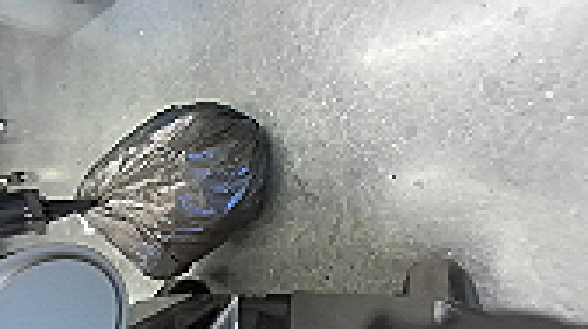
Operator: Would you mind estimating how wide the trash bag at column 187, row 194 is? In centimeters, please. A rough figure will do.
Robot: approximately 32 centimeters
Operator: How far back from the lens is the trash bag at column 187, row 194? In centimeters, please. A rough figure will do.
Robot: approximately 53 centimeters
